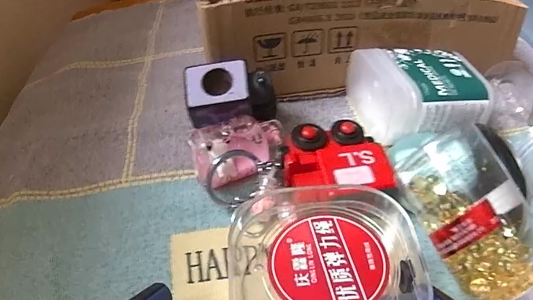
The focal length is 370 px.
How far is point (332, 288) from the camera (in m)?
0.125
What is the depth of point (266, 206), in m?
0.146
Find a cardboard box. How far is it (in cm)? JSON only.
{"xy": [290, 4], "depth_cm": 19.5}
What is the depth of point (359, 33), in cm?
22.0
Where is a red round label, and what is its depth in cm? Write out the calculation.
Pixel: (328, 268)
Endpoints: (268, 264), (389, 271)
Apparent size = sqrt((389 - 268)**2 + (271 - 264)**2) = 121 px
Physical size ~ 4.4 cm
Depth = focal length * physical size / apparent size = 370 * 4.4 / 121 = 13.5 cm
